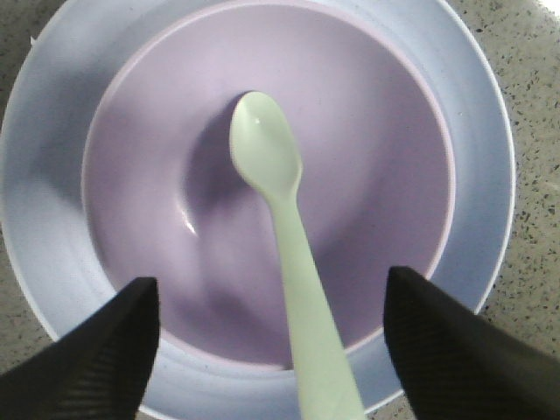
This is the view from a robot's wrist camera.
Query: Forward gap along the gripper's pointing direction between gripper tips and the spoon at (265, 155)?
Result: 81 millimetres
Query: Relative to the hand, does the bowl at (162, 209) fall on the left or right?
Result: Left
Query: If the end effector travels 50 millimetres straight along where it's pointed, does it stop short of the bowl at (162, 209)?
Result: Yes
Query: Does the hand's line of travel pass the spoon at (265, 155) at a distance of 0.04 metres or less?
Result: Yes
